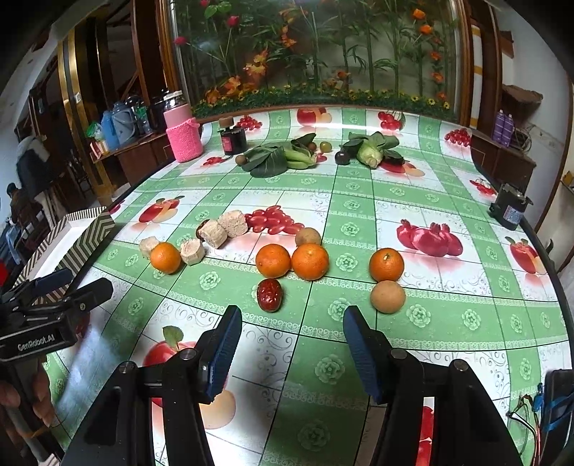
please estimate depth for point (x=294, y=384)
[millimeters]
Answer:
133 mm, roughly.
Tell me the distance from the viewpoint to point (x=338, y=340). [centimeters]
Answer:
Estimated at 15.4 cm.
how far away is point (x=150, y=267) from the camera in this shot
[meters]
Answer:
Around 0.228 m.
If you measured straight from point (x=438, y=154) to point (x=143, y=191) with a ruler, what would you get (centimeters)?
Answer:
My estimate is 68.9 cm.
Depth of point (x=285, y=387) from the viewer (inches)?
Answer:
Roughly 5.2 in from the viewpoint.
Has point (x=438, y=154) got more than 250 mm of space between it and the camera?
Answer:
yes
